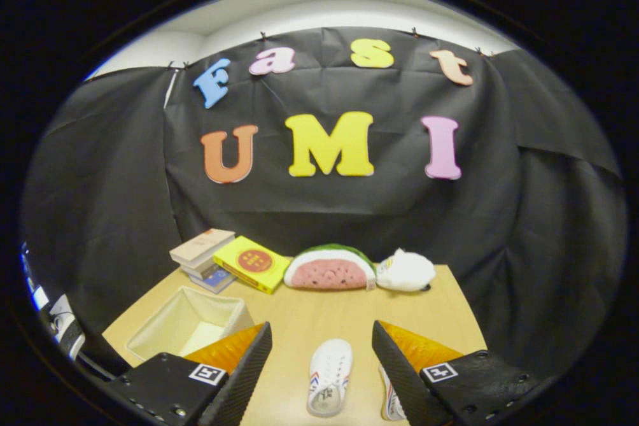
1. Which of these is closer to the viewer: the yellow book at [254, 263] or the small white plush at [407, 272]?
small white plush
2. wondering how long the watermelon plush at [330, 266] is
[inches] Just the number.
11
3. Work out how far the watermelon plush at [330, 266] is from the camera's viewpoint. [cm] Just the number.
64
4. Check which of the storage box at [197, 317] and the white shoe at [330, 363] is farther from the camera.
storage box
